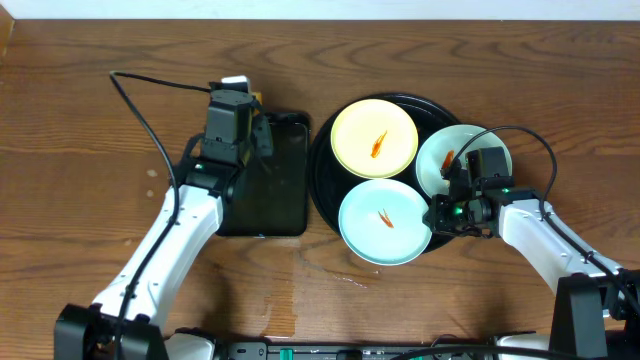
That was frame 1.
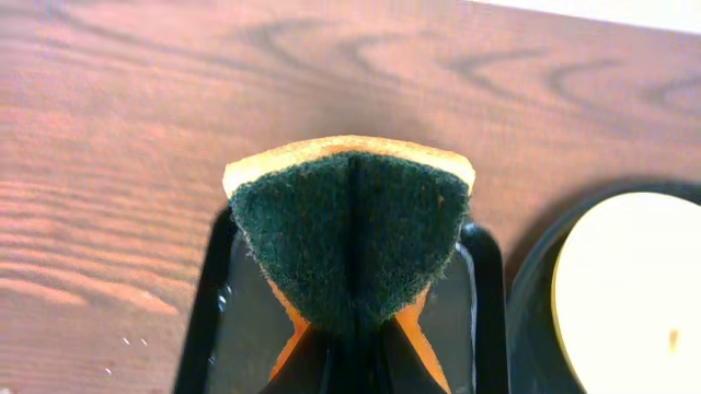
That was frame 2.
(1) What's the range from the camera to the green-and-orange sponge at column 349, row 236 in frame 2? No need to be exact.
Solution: 0.08 m
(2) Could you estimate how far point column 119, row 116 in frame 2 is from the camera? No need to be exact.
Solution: 0.29 m
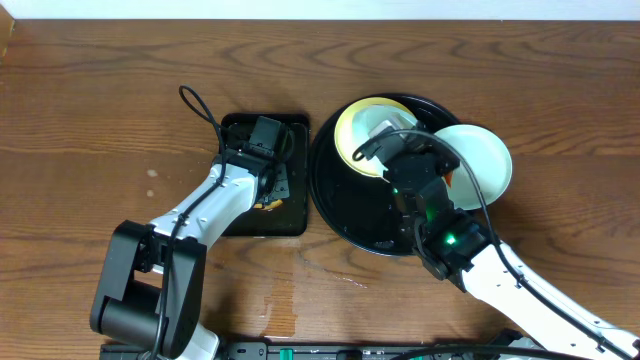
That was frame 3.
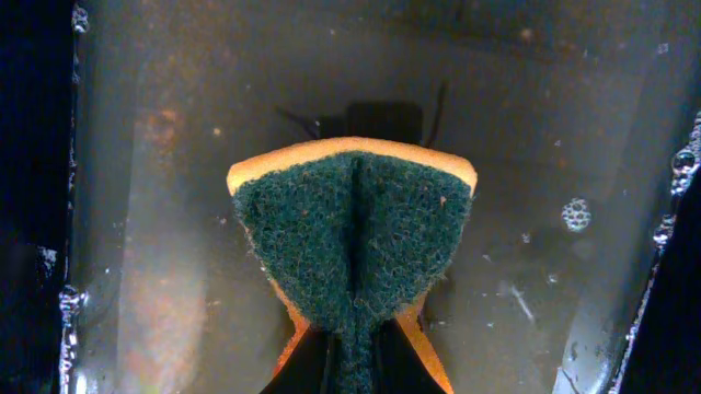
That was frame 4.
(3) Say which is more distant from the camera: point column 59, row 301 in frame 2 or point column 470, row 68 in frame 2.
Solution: Point column 470, row 68 in frame 2
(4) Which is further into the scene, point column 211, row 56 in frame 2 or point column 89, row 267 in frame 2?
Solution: Point column 211, row 56 in frame 2
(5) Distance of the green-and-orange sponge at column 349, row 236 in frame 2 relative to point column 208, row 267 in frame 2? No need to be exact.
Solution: 0.18 m
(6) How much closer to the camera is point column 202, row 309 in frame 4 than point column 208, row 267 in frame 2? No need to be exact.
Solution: 0.12 m
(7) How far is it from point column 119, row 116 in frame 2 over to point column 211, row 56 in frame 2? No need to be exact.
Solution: 0.10 m
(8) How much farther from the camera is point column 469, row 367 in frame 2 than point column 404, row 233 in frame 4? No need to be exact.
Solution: 0.15 m
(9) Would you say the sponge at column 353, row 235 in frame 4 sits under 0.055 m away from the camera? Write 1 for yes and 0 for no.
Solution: 0
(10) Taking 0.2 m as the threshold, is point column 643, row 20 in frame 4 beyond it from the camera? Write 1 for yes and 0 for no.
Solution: 0
